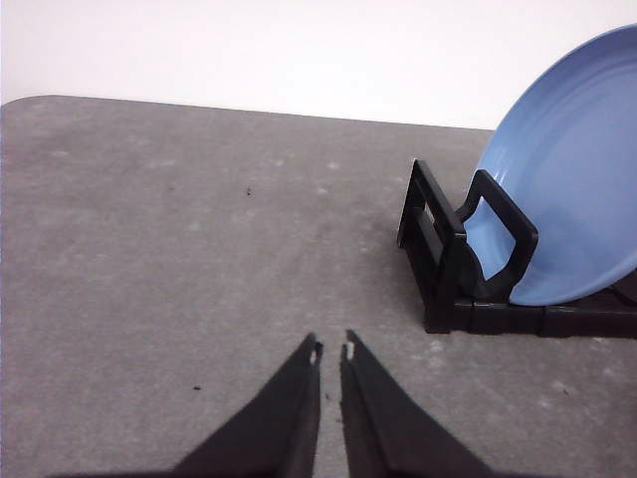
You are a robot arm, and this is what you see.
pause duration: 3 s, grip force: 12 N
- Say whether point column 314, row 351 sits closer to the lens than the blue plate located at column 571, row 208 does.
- Yep.
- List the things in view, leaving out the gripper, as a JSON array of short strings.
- ["blue plate", "black rack", "grey surface"]
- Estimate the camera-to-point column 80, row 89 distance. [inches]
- 27.2 in.
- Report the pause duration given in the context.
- The pause duration is 3 s.
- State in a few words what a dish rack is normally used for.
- Holding dishes upright to dry
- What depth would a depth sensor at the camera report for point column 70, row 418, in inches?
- 9.0 in.
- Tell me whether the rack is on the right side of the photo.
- Yes, the rack is on the right side of the photo.
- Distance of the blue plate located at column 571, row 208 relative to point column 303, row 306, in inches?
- 8.1 in.
